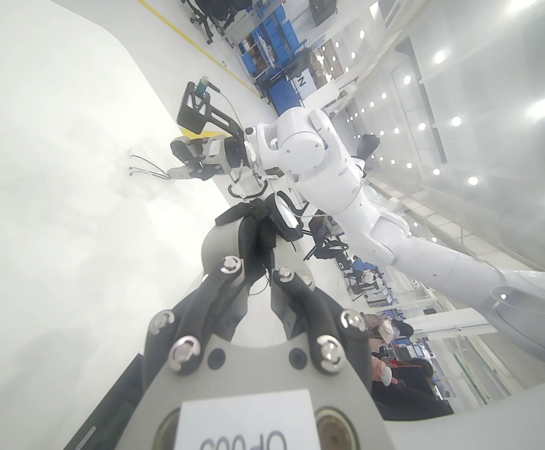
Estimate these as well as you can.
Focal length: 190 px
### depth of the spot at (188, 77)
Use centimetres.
222.2 cm

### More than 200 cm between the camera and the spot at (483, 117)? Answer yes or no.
Yes

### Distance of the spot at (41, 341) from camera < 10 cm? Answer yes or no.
No

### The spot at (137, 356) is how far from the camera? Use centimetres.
26.7 cm

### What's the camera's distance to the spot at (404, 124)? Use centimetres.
541.4 cm

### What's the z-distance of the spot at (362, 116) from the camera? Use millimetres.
6155 mm

